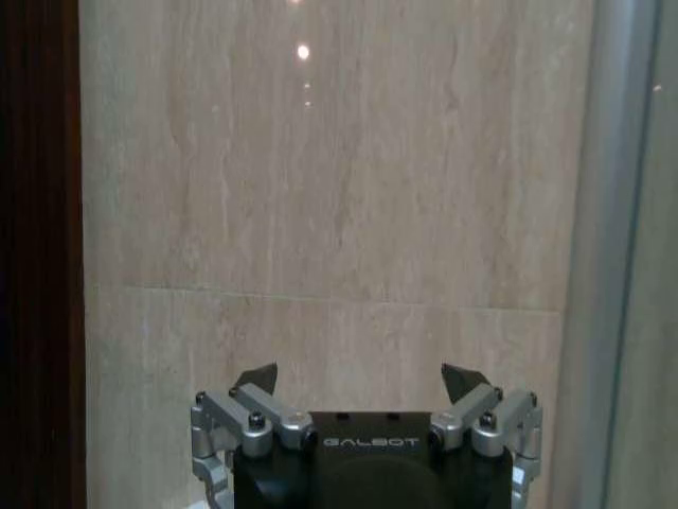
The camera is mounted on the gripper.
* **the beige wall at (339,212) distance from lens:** 14.1 inches
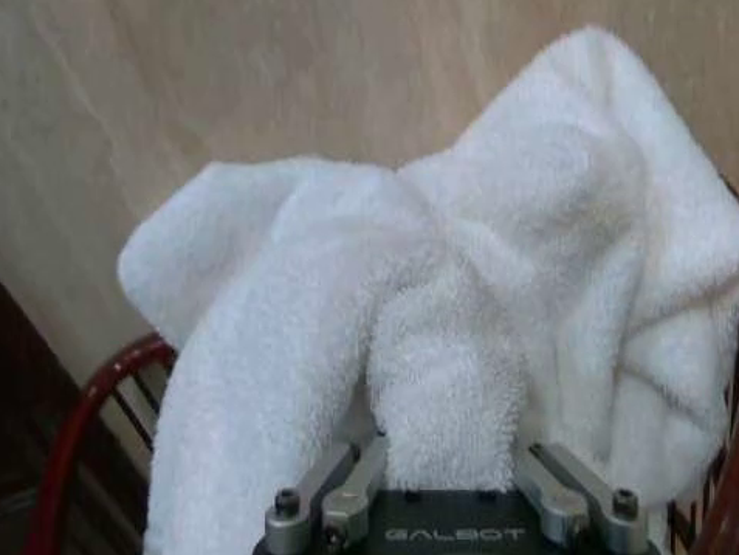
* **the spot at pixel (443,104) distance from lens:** 12.0 inches
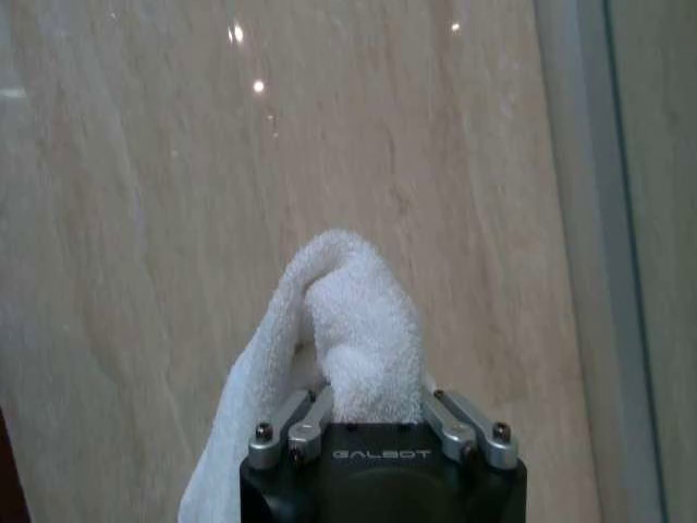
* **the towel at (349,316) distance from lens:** 7.1 inches
